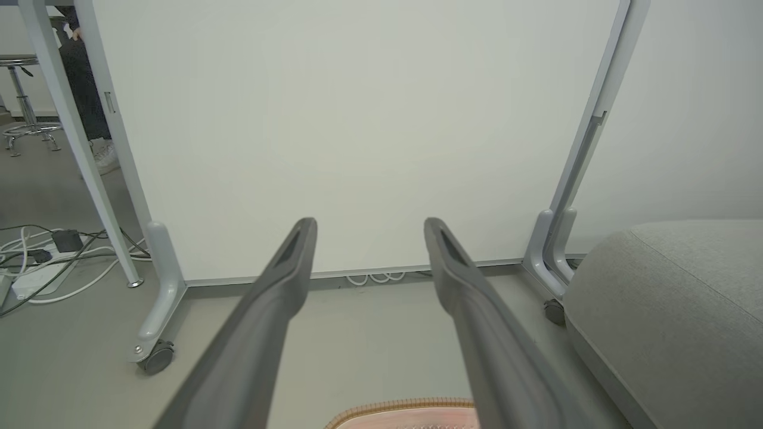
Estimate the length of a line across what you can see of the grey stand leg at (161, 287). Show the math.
True size ~ 23.5 cm
Opposite edges: (153, 351), (169, 236)
Size in the image = sqrt((169 - 153)**2 + (351 - 236)**2) = 116 px
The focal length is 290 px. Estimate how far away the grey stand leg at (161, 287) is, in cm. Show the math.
Depth = focal length * true size / size in the image = 290 * 23.5 / 116 = 58.8 cm
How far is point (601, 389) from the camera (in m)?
0.586
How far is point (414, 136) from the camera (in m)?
0.626
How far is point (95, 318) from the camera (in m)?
0.676
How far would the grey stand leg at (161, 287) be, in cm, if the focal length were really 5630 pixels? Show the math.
Depth = focal length * true size / size in the image = 5630 * 23.5 / 116 = 1140.6 cm
